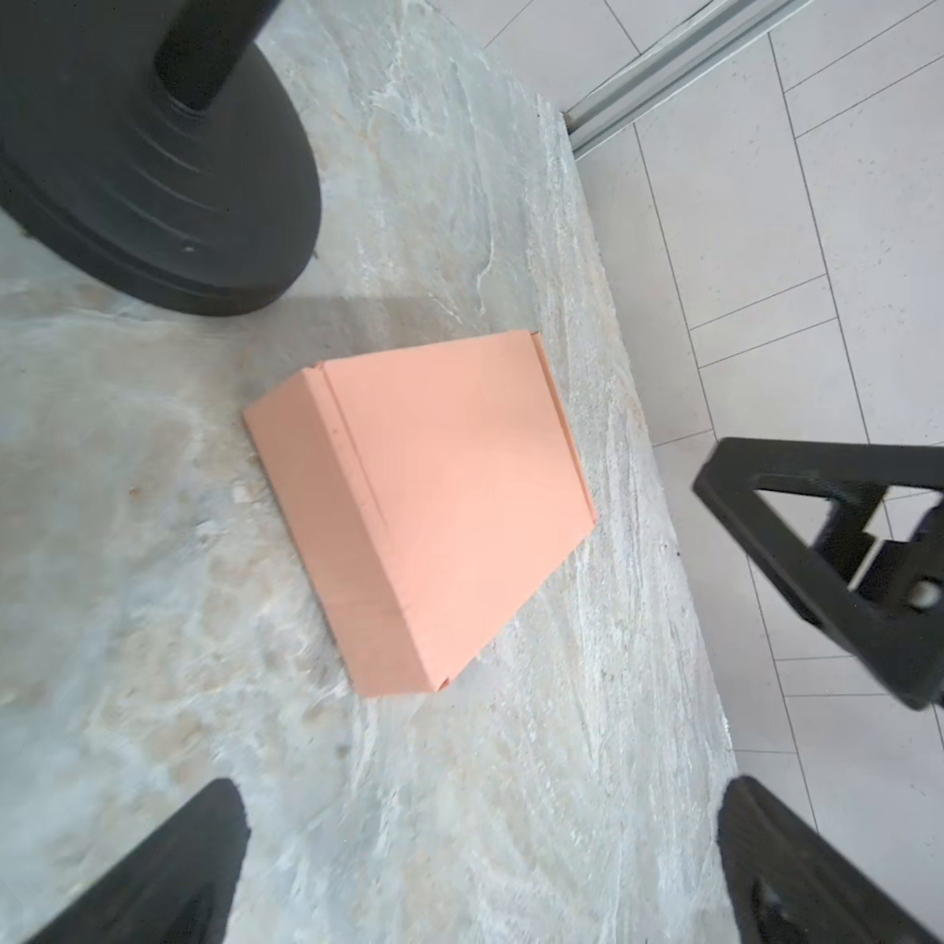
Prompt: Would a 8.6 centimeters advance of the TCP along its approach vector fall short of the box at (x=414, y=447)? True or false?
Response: true

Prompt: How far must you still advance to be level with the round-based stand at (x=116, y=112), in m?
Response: about 0.117 meters

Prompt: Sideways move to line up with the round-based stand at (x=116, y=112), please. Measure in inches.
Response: left: 3.9 inches

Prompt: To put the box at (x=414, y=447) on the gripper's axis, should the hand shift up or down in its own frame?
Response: up

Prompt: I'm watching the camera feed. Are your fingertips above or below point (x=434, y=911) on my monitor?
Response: above

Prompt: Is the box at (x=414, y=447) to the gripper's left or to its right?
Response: left

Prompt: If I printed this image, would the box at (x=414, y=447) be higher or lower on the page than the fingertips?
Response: higher

